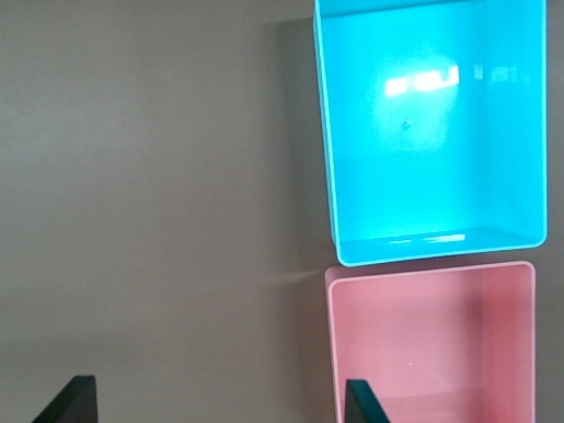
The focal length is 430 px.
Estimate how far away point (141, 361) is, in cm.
62.1
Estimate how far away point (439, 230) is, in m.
0.580
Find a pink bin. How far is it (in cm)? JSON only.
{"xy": [440, 341], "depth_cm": 60.2}
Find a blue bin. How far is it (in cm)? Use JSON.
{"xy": [430, 56], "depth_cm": 54.8}
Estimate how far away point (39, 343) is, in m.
0.622
